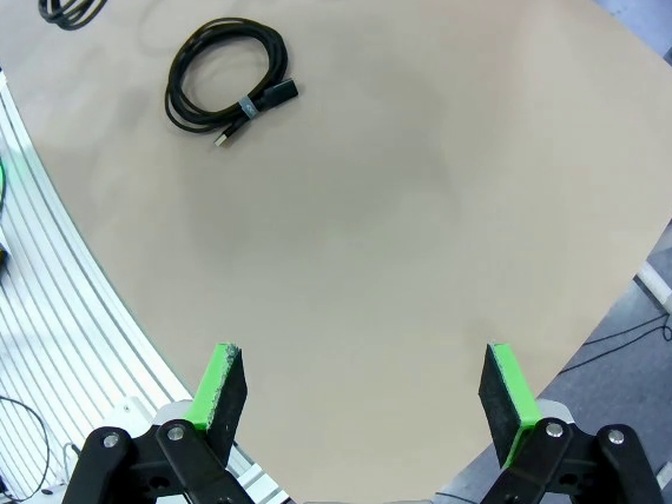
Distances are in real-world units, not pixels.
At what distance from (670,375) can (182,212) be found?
146.3 centimetres

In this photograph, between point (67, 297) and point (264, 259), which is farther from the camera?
point (67, 297)

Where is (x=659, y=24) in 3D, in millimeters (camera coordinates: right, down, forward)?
(1355, -960, 1224)

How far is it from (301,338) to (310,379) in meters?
0.04

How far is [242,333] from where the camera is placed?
1.206 ft

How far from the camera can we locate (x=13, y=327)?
1.920 ft

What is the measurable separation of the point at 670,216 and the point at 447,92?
9.99 inches

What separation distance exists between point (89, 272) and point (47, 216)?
0.15m

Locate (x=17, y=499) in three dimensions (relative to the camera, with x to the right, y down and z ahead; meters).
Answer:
(-0.583, 0.451, 0.517)

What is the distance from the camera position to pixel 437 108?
37.4 cm

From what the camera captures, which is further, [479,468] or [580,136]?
[479,468]

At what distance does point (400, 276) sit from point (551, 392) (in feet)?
3.41

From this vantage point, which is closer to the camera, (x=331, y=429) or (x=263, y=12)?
(x=331, y=429)

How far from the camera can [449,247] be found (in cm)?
35.2

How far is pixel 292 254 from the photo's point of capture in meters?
0.37

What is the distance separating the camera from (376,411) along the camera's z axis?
1.113 ft

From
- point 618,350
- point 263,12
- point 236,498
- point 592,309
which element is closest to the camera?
point 236,498

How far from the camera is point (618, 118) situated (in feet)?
1.13

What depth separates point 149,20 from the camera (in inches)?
17.91

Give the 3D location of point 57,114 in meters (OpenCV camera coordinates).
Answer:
(-0.367, -0.179, 0.455)

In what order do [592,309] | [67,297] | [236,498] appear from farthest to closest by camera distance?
1. [67,297]
2. [592,309]
3. [236,498]

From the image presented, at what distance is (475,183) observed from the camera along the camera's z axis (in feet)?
1.17

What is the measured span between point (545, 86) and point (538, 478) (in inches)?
15.50
